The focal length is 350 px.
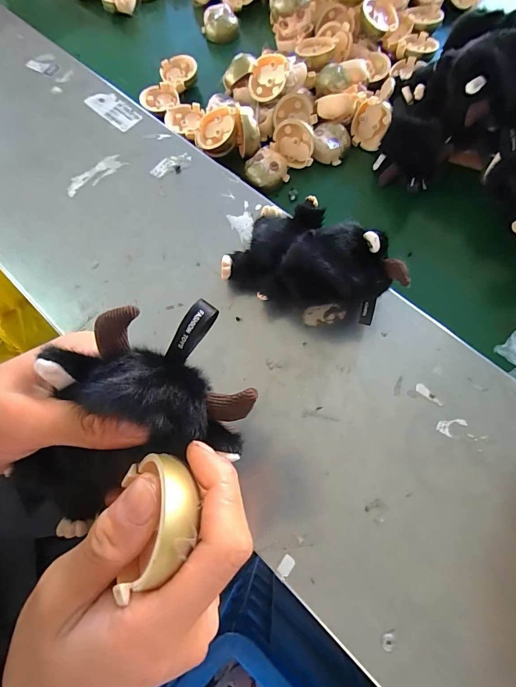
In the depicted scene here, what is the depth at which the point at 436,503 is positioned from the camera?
0.257 meters

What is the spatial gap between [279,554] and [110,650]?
0.518 feet

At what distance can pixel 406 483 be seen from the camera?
0.264m

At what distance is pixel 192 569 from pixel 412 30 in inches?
24.57

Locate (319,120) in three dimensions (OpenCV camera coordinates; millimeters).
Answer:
(72, -257, 406)

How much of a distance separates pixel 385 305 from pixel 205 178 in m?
0.230

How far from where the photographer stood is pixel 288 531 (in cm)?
25.8

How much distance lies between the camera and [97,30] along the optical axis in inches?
22.06

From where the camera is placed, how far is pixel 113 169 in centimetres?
39.1

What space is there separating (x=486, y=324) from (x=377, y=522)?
0.246 m

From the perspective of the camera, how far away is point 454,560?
0.242m

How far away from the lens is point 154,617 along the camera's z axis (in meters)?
0.120

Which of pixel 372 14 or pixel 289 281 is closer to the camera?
pixel 289 281

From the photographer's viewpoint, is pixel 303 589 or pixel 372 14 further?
pixel 372 14

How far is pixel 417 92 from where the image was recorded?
35.8 centimetres

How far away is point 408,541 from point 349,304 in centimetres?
19.3

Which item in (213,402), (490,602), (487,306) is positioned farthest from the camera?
(487,306)

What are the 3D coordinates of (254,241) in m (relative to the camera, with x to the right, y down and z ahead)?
(-0.002, -0.089, 0.306)

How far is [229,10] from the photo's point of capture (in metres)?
0.483

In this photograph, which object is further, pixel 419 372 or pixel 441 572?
pixel 419 372

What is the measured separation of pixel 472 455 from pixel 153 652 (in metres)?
0.251

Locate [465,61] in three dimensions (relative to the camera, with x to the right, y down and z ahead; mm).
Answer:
(199, -270, 336)

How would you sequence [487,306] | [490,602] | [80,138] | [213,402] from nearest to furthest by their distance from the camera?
1. [213,402]
2. [490,602]
3. [487,306]
4. [80,138]
